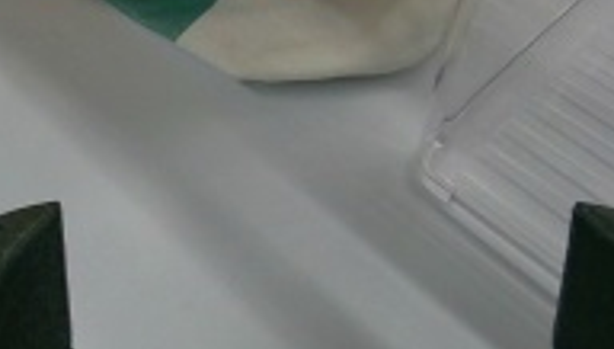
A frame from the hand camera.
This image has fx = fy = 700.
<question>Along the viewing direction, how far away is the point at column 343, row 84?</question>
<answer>~18.9 cm.</answer>
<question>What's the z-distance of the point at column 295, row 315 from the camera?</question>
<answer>~15.5 cm.</answer>
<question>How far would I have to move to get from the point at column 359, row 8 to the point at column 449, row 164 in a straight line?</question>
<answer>~5.2 cm.</answer>
